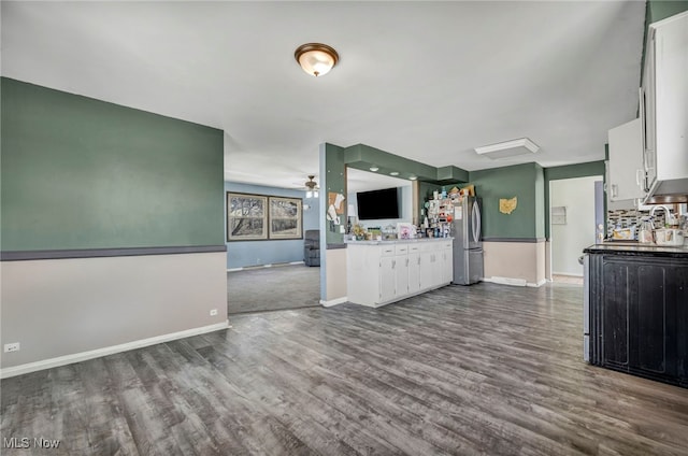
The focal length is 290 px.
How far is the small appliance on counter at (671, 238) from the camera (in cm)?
295.7
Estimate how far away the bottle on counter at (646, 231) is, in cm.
335.2
